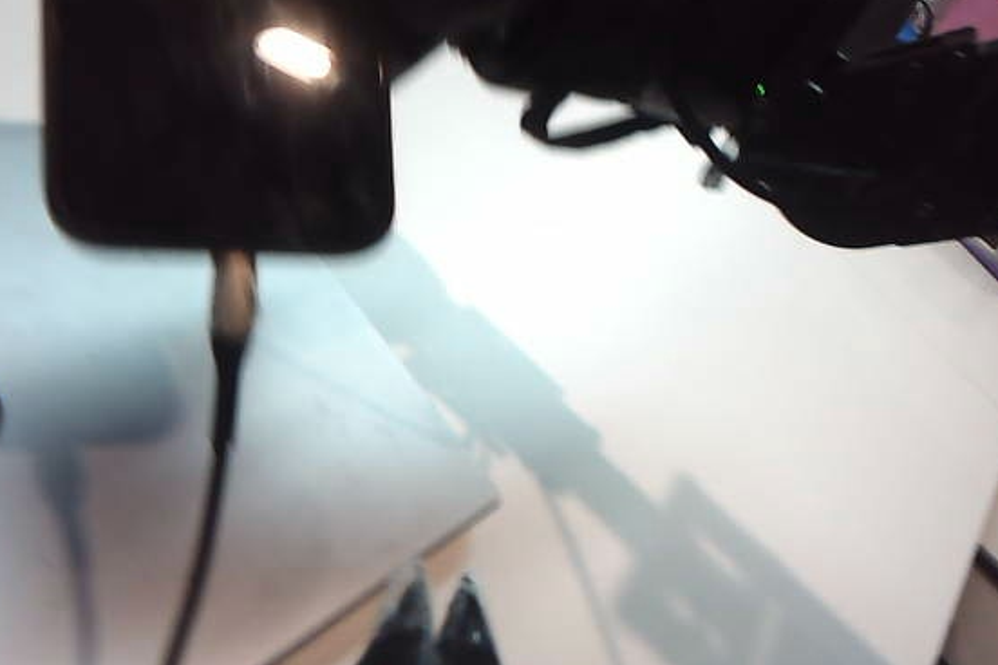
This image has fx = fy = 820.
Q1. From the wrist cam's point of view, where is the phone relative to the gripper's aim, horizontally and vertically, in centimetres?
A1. left: 6.3, then up: 3.0

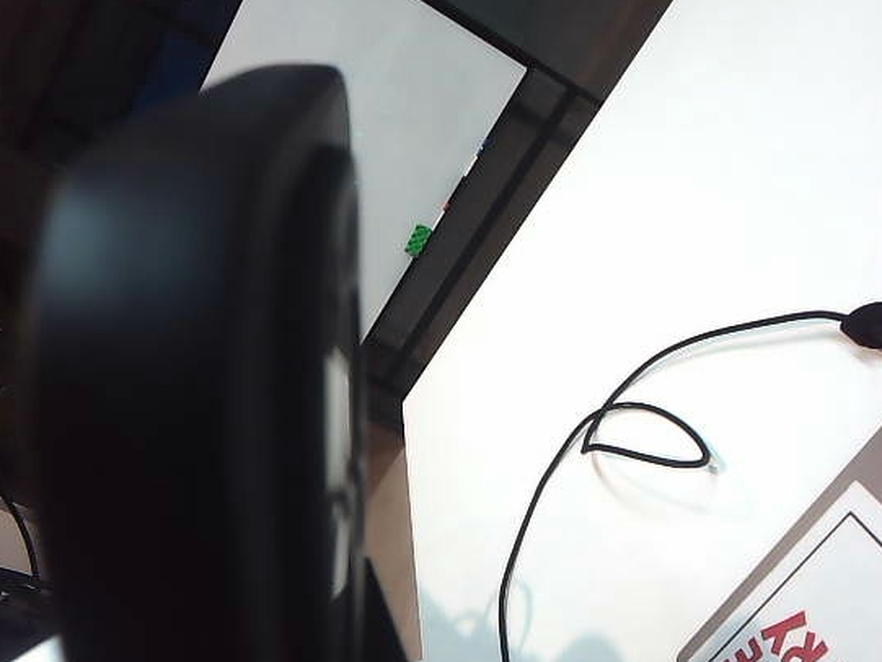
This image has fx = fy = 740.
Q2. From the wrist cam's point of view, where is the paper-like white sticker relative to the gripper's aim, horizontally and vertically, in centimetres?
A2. right: 14.2, then down: 13.0

